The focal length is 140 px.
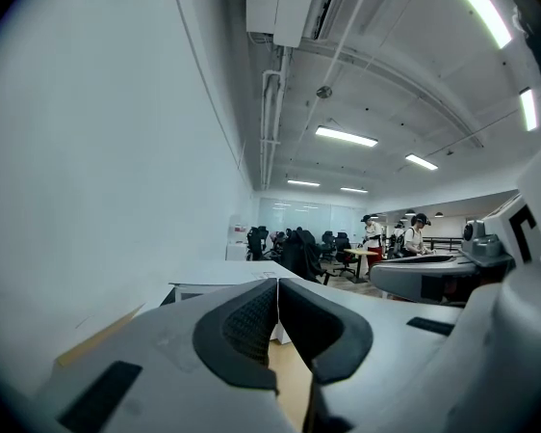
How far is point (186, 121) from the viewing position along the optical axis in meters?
0.69

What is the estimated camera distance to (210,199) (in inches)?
51.66

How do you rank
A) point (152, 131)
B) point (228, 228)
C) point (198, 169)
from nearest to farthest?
point (152, 131) → point (198, 169) → point (228, 228)

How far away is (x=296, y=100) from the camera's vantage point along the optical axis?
2.16 meters

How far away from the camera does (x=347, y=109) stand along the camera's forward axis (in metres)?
2.10

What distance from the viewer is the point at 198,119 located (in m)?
0.82

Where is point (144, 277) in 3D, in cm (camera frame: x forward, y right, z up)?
(53.8, -58.8, -29.2)

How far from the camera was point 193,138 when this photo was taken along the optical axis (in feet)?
2.67

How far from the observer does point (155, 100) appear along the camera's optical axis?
0.42 meters

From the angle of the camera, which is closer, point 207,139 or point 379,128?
point 207,139

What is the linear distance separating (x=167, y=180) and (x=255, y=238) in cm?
199.3

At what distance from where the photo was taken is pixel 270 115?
177.3 centimetres

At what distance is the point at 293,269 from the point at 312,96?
109.41 inches

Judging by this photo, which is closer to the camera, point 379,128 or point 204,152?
point 204,152

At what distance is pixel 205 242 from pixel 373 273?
1392 mm

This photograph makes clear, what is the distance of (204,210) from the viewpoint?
1.21 meters

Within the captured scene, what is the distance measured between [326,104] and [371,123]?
1069 mm

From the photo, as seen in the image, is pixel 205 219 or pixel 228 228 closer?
pixel 205 219

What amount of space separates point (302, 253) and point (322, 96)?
190.7 cm

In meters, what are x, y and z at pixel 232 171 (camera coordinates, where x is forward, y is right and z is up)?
(1.941, -0.535, 0.631)

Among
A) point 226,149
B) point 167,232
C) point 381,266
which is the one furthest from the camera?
point 226,149

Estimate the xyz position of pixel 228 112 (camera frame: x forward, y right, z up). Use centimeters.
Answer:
(132.9, -46.2, 112.3)

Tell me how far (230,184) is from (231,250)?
0.95m
